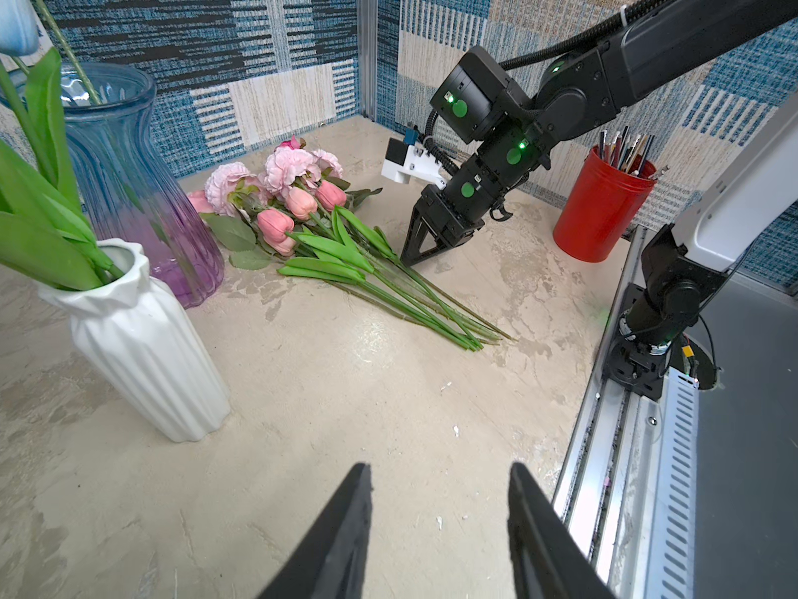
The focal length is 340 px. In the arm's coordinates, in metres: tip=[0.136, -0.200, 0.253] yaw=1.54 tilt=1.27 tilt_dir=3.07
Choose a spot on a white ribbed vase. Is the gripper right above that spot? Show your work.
White ribbed vase: at (133, 333)
Where the gripper would land: (401, 595)
Gap right in the image ≈ -0.187 m
Gap up in the image ≈ 0.103 m
Image right, in the arm's axes = (cos(yaw), sin(yaw)) = (cos(1.54), sin(1.54)) = (0.031, 1.000)
Image up, in the arm's axes = (-sin(yaw), cos(yaw)) = (-1.000, 0.031)
Move = gap right * image right + gap up * image up = -0.187 * (0.031, 1.000) + 0.103 * (-1.000, 0.031) = (-0.109, -0.184) m
Target = tip + move = (0.136, -0.200) + (-0.109, -0.184) = (0.027, -0.384) m
Distance to move = sqrt((-0.109)^2 + (-0.184)^2) = 0.214 m
Lined up (within 0.02 m)? 0.214 >= 0.02, so no
